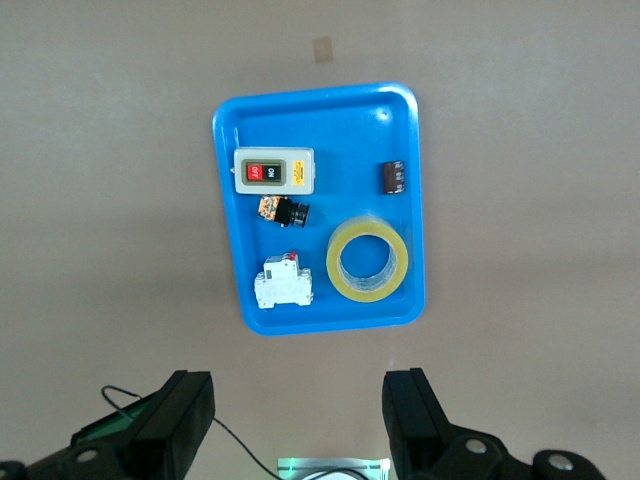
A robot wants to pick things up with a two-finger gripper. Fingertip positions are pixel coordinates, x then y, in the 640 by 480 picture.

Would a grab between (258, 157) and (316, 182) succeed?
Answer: No

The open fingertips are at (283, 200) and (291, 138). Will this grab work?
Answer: Yes

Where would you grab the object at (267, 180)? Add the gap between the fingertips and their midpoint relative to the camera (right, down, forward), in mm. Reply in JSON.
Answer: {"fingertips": [[276, 140], [277, 198]], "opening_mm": 76, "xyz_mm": [-61, -98, 510]}

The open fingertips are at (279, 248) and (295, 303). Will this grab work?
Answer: Yes

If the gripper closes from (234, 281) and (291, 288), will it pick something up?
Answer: No

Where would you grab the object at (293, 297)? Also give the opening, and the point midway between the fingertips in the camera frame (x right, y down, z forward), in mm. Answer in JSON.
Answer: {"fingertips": [[277, 247], [283, 304]], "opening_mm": 88, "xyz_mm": [-62, 47, 566]}

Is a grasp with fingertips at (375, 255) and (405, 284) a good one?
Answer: Yes

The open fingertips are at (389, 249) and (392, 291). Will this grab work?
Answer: No

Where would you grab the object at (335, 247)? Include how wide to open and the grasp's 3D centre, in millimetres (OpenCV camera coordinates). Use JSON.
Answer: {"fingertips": [[381, 250], [409, 242]], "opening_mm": 41, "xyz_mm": [102, 3, 545]}

